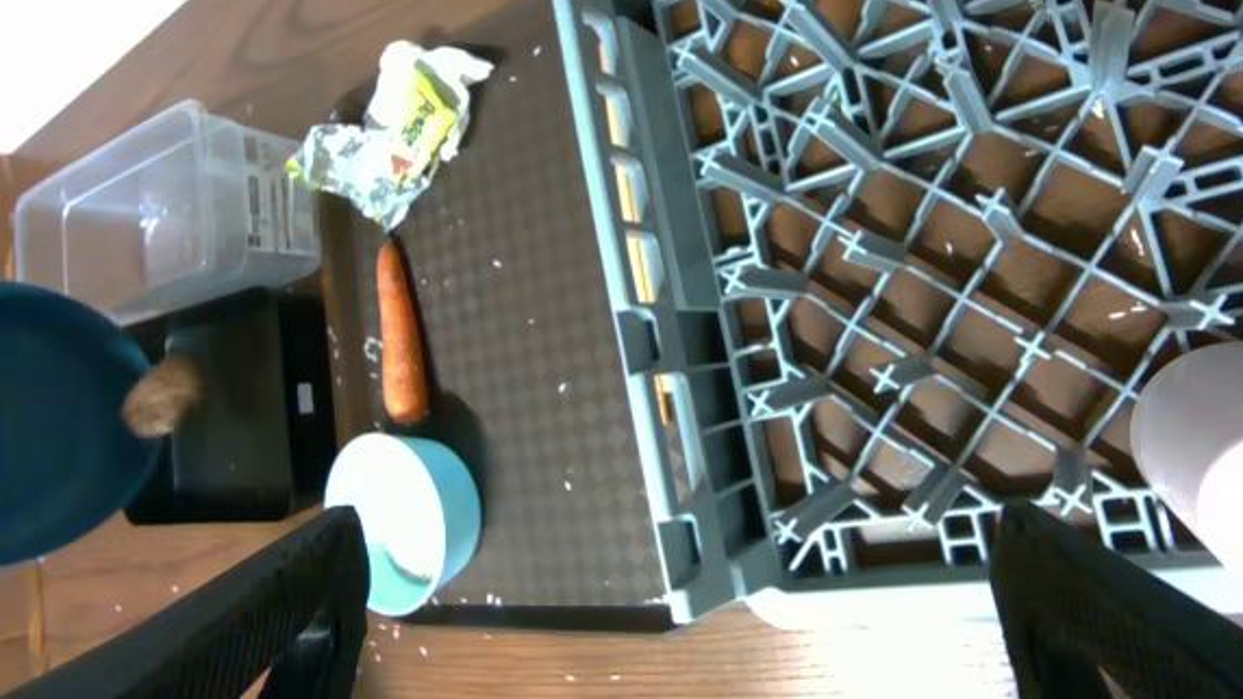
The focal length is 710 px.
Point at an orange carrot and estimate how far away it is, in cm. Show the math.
Position in the image: (403, 354)
Endpoints: (397, 243), (407, 423)
Size in pixels = sqrt((407 - 397)^2 + (423 - 243)^2) = 180 px
Actual size ≈ 13.5 cm
Depth = focal length * actual size / size in pixels = 710 * 13.5 / 180 = 53.2 cm
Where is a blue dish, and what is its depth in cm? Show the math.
Position in the image: (74, 461)
Endpoints: (79, 304), (79, 535)
Size in pixels = 535 - 304 = 231 px
Actual size ≈ 16.8 cm
Depth = focal length * actual size / size in pixels = 710 * 16.8 / 231 = 51.6 cm
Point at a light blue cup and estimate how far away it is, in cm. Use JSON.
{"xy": [398, 478], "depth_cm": 49.7}
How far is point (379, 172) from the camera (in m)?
0.521
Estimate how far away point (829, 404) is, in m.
0.370
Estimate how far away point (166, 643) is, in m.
0.062
